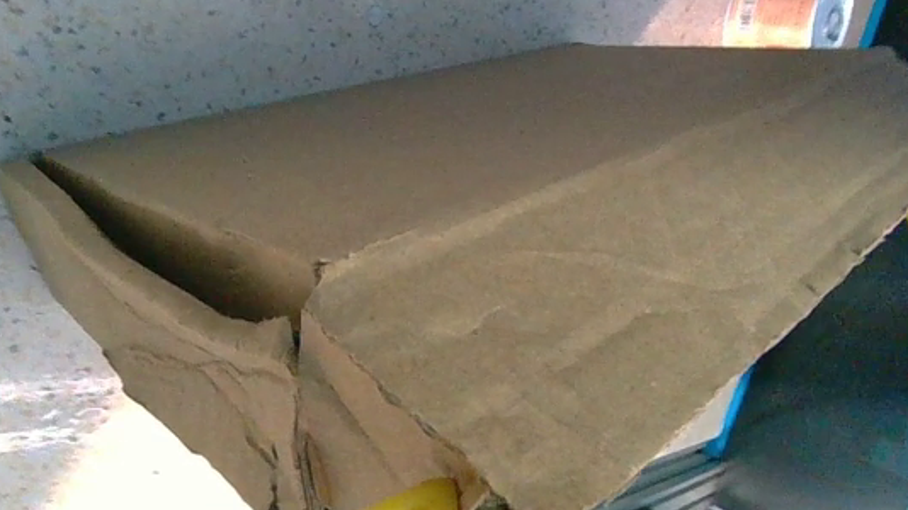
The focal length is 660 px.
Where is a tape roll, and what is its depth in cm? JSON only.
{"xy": [783, 7], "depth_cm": 46.2}
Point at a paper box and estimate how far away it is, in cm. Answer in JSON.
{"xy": [555, 264], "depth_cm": 11.7}
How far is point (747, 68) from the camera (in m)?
0.240
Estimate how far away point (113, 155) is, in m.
0.190
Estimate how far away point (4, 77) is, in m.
0.193
